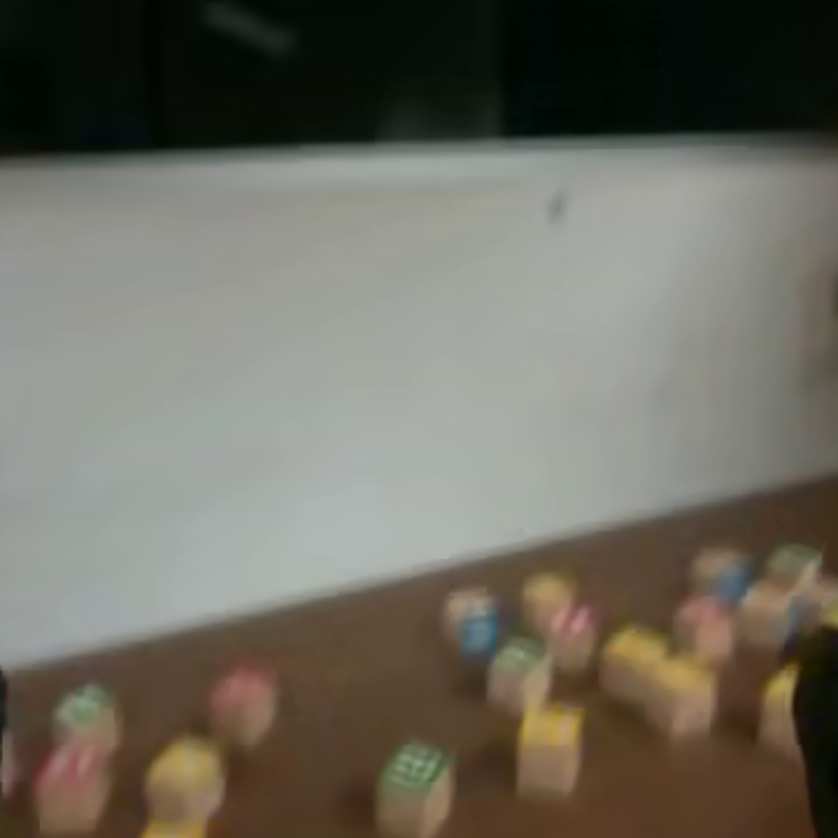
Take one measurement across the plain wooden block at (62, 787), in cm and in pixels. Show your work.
Real span ≈ 3.9 cm
Opposite edges: (36, 787), (108, 787)
Span in the image = 108 - 36 = 72 px
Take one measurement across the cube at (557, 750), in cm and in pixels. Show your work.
Real span ≈ 3.4 cm
Opposite edges: (520, 749), (581, 752)
Span in the image = √((581 - 520)² + (752 - 749)²) = 61 px
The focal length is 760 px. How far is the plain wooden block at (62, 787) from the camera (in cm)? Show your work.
Depth = focal length · real span / span in the image = 760 · 3.9 / 72 = 41.2 cm
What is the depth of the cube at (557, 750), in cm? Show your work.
Depth = focal length · real span / span in the image = 760 · 3.4 / 61 = 42.4 cm
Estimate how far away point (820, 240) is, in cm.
87.3
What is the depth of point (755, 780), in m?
0.42
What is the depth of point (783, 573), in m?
0.63
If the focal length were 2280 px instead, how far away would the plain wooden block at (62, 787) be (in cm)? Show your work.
Depth = focal length · real span / span in the image = 2280 · 3.9 / 72 = 123.5 cm
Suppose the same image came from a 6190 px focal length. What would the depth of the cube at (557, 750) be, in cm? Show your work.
Depth = focal length · real span / span in the image = 6190 · 3.4 / 61 = 345.0 cm
